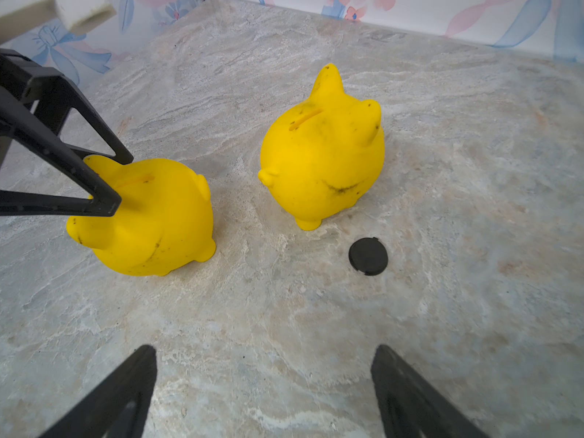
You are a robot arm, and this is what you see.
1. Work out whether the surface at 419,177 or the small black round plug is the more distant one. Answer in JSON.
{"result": "surface at 419,177"}
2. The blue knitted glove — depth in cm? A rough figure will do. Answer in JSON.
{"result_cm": null}
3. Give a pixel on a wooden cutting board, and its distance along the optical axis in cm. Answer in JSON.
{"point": null, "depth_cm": null}
